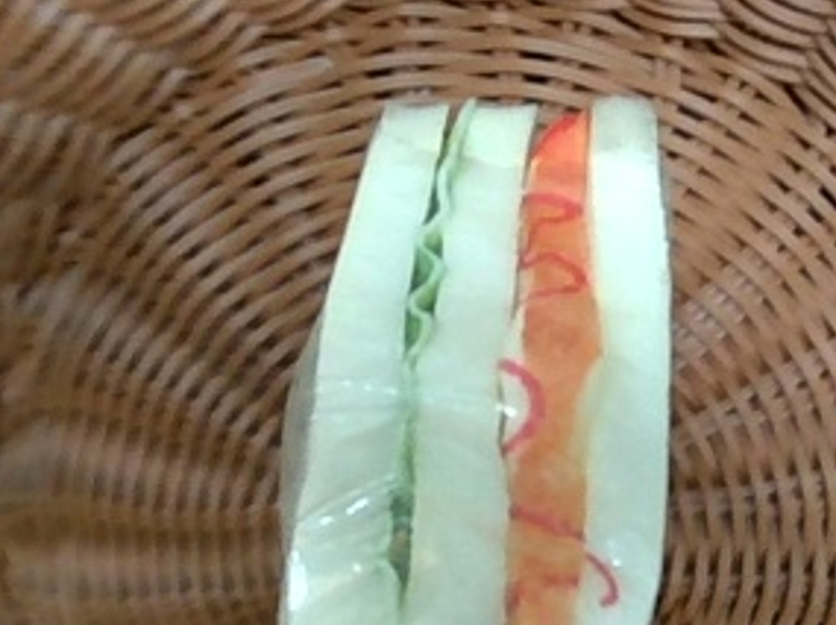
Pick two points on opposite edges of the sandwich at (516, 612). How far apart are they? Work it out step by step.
Actual size ≈ 4.6 cm
Edges: (283, 607), (652, 615)
Size in pixels = √((652 - 283)² + (615 - 607)²) = 369 px
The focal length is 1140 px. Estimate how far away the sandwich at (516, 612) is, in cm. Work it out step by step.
Depth = focal length · actual size / size in pixels = 1140 · 4.6 / 369 = 14.2 cm
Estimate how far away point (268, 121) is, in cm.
23.2
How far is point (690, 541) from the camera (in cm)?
24.2
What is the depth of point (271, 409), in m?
0.24
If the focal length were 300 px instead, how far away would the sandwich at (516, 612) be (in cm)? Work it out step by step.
Depth = focal length · actual size / size in pixels = 300 · 4.6 / 369 = 3.7 cm
